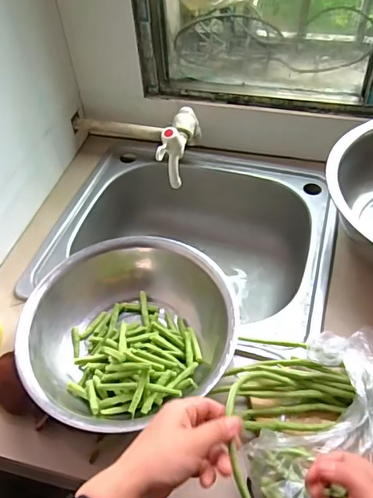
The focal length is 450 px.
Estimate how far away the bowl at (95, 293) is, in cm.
56.4
